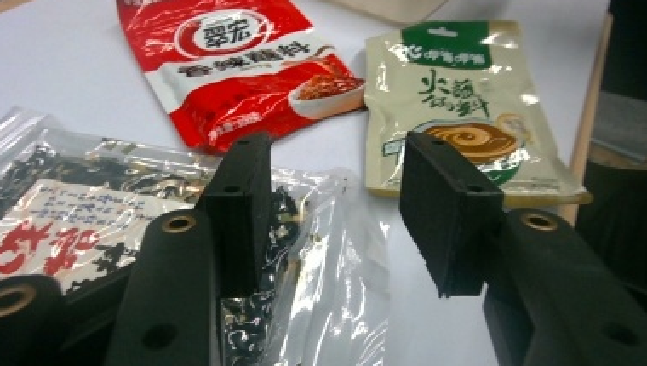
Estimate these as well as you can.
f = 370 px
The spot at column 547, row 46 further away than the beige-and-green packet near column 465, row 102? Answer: yes
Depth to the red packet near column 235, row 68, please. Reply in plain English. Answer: About 0.286 m from the camera.
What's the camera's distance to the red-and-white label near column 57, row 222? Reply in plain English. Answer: The red-and-white label near column 57, row 222 sits about 0.188 m away.
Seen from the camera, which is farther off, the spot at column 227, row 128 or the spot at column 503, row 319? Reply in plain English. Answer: The spot at column 227, row 128 is deeper.
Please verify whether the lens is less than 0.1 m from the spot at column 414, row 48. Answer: no
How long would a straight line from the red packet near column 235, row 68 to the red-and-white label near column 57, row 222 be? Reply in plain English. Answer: 0.163 m or so.
